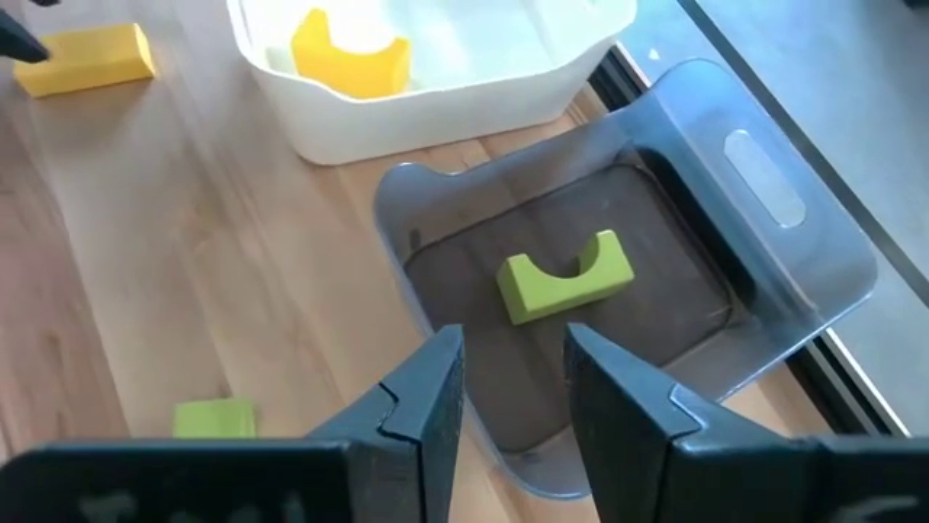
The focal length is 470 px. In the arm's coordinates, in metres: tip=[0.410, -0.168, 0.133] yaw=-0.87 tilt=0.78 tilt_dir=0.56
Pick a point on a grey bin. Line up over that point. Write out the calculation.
Grey bin: pixel (755, 247)
Going straight down, the gripper lands at: (455, 412)
Error right in the picture ≈ 0.161 m
Error up in the picture ≈ 0.087 m
Picture right, in the arm's axes = (cos(yaw), sin(yaw)) = (cos(-0.87), sin(-0.87)) = (0.645, -0.764)
Picture up, in the arm's axes = (-sin(yaw), cos(yaw)) = (0.764, 0.645)
Move = error right × picture right + error up × picture up = 0.161 × (0.645, -0.764) + 0.087 × (0.764, 0.645) = (0.170, -0.067) m
Goal = tip + move = (0.410, -0.168) + (0.170, -0.067) = (0.580, -0.235) m
Length of the move = √(0.170² + (-0.067)²) = 0.183 m
Already lined up (within 0.02 m)? 0.183 ≥ 0.02, so no
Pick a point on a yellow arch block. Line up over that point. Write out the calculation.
Yellow arch block: pixel (354, 74)
Going straight down, the gripper lands at: (455, 412)
Error right in the picture ≈ -0.065 m
Error up in the picture ≈ 0.180 m
Picture right, in the arm's axes = (cos(yaw), sin(yaw)) = (cos(-0.87), sin(-0.87)) = (0.645, -0.764)
Picture up, in the arm's axes = (-sin(yaw), cos(yaw)) = (0.764, 0.645)
Move = error right × picture right + error up × picture up = -0.065 × (0.645, -0.764) + 0.180 × (0.764, 0.645) = (0.096, 0.166) m
Goal = tip + move = (0.410, -0.168) + (0.096, 0.166) = (0.506, -0.002) m
Length of the move = √(0.096² + 0.166²) = 0.192 m
Already lined up (within 0.02 m)? 0.192 ≥ 0.02, so no
